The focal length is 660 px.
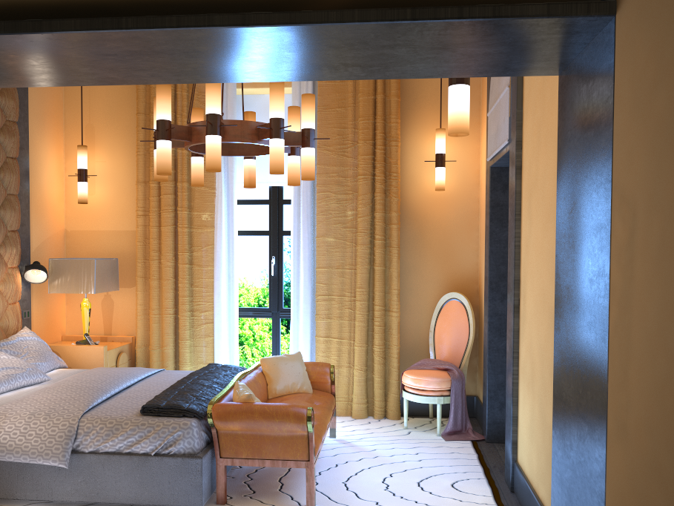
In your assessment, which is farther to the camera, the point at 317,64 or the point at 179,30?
the point at 317,64

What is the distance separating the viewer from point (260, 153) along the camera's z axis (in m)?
4.45

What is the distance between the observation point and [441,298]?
586cm

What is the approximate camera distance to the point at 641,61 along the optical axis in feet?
5.07

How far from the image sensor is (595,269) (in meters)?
1.85

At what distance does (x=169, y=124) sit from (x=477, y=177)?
3052 mm

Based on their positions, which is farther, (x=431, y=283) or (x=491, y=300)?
(x=431, y=283)

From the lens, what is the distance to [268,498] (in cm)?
390

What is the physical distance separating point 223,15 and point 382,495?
3.10 m

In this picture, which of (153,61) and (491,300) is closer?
(153,61)

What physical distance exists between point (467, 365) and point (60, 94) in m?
4.50

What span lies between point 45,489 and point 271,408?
1.38 meters

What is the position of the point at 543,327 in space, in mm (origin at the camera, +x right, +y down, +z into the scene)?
(1075, 388, 3427)

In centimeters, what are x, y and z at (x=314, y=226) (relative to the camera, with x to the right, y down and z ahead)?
(-21, -24, 601)

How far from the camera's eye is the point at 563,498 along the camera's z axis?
84.3 inches

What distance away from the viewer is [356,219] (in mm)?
5900

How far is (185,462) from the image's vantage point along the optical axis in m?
3.65

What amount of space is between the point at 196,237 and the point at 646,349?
16.3ft

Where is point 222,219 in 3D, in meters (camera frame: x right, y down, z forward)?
(-1.04, -0.31, 5.98)

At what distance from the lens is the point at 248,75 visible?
2299 mm

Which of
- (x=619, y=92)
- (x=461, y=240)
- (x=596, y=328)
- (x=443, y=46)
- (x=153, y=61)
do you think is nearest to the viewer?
(x=619, y=92)

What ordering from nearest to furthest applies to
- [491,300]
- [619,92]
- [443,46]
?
1. [619,92]
2. [443,46]
3. [491,300]

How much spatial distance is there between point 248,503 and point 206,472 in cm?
33
